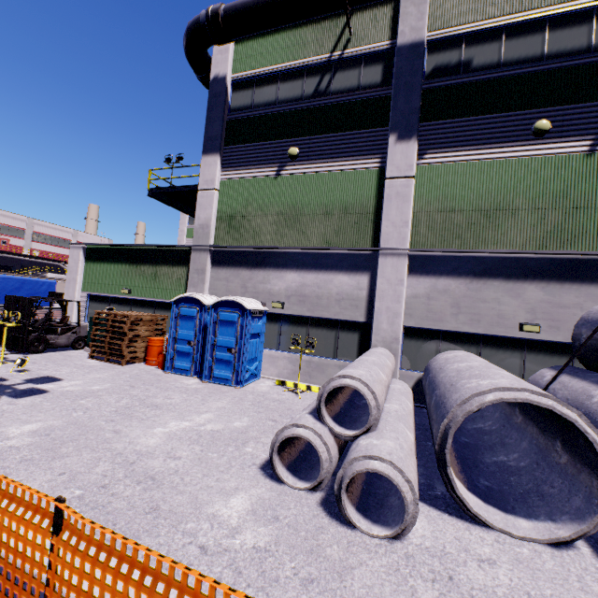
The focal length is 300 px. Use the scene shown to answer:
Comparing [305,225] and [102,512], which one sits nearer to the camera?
[102,512]

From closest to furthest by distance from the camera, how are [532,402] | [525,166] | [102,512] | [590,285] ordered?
[102,512], [532,402], [590,285], [525,166]

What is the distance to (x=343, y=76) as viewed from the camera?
11570mm

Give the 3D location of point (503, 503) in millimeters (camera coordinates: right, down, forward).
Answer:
(3185, 3185, 4664)

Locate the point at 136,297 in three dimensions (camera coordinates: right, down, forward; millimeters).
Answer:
(-7777, -67, 14344)

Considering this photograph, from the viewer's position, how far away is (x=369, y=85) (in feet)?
36.7

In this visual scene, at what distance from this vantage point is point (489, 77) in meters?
9.70

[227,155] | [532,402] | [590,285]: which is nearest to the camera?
[532,402]

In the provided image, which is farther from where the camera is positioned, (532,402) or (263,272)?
(263,272)

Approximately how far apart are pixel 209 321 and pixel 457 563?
866cm

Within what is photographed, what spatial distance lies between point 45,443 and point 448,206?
11.9 meters

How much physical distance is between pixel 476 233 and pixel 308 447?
828cm

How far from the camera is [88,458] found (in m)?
4.92

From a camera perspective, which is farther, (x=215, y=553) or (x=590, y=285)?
(x=590, y=285)

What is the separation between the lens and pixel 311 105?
11.8 meters

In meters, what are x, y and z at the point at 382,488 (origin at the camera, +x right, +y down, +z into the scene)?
(1.33, 3.01, 4.76)

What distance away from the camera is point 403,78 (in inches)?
411

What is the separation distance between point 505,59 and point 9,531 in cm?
1496

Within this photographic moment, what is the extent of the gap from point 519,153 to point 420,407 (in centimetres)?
850

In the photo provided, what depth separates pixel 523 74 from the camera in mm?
9367

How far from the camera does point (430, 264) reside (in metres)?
9.94

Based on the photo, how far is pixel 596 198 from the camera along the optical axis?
8.54m

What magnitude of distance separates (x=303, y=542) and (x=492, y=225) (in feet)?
32.4
